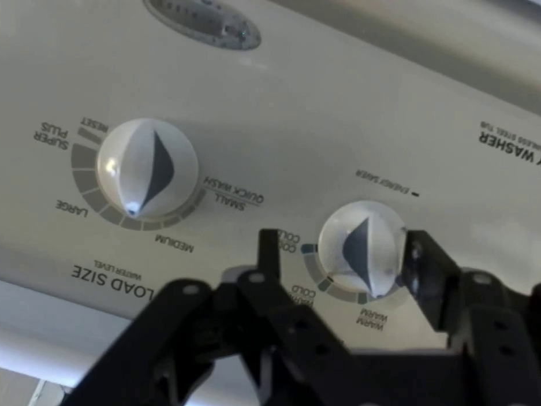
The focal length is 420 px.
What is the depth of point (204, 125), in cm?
17.4
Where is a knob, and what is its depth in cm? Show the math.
Location: (148, 160)
Edge pixels: (96, 168), (197, 168)
Size in the image = 197 - 96 = 101 px
True size ≈ 3.9 cm
Depth = focal length × true size / size in the image = 420 × 3.9 / 101 = 16.2 cm
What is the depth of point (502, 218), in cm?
19.1
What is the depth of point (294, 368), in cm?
8.3
